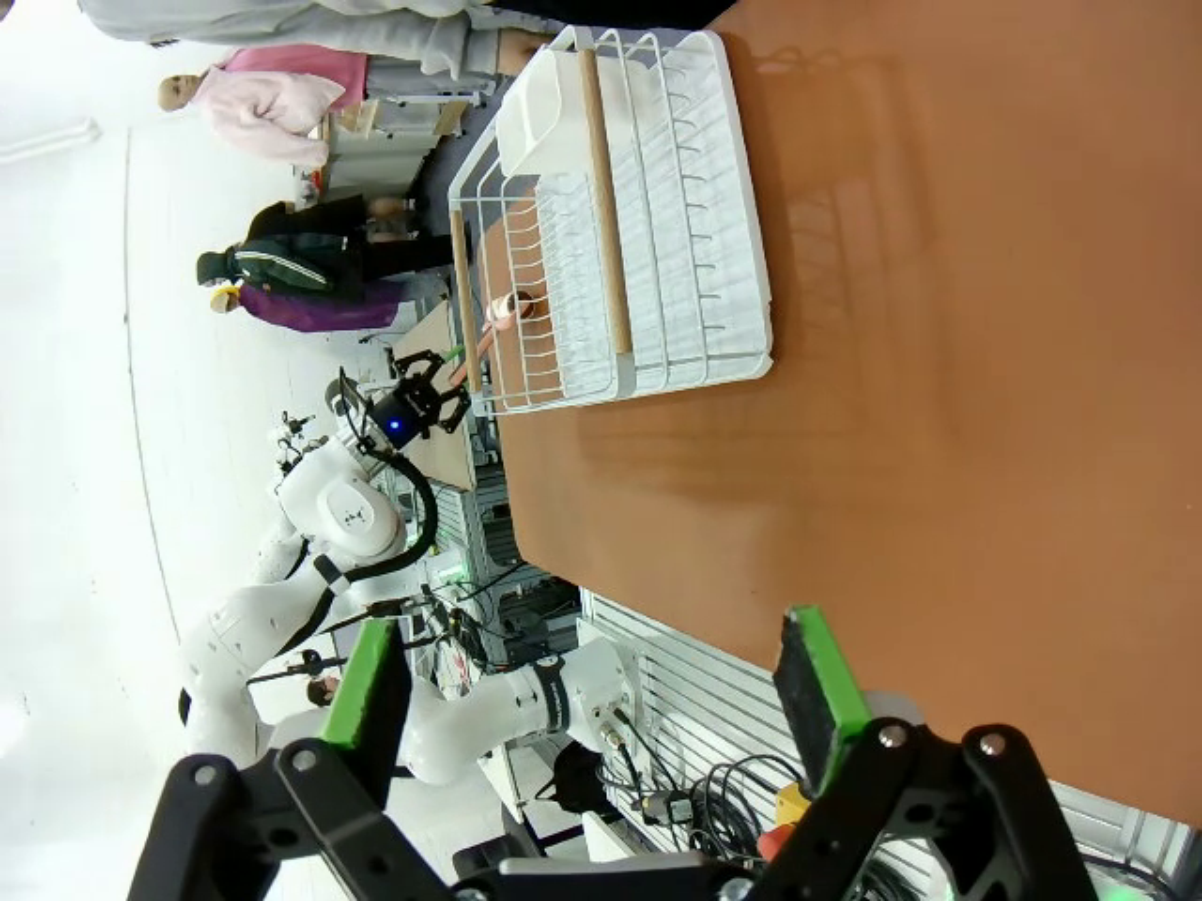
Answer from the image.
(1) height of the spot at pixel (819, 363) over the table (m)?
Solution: 0.000m
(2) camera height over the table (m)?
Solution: 0.367m
